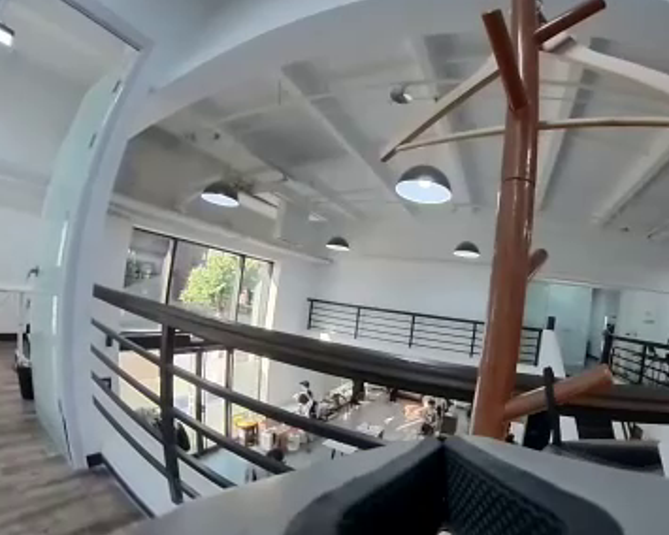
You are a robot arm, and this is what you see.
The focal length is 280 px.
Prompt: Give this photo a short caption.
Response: Bright two-level office from above

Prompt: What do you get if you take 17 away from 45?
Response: Taking 17 away from 45 leaves 28.

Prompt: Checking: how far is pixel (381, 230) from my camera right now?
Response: Depth: 6.38 meters.

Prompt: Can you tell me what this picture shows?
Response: It shows a view from an upper floor over a dark railing into a bright open workspace, with a wooden coat stand close by and dome lamps hanging from the ceiling.

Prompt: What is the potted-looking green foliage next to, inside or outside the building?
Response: The green foliage is outside the building, behind the large window.

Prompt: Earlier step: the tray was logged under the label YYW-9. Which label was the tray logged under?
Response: The tray was logged under the label YYW-9.

